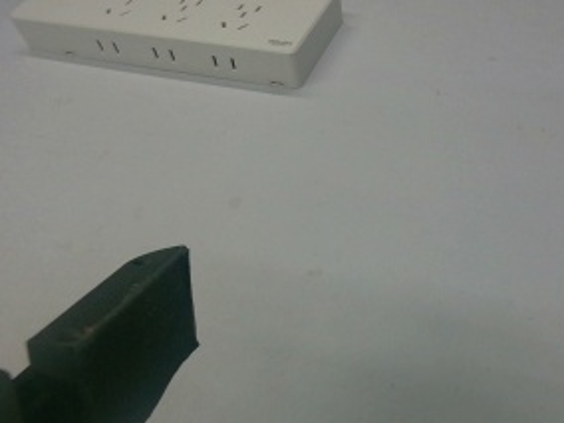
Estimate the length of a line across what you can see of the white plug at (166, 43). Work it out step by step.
Real size ≈ 21.6 cm
Opposite edges: (28, 43), (326, 43)
Size in pixels = 326 − 28 = 298 px
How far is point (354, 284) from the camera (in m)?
0.179
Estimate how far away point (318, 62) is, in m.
0.289
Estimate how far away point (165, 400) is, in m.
0.154
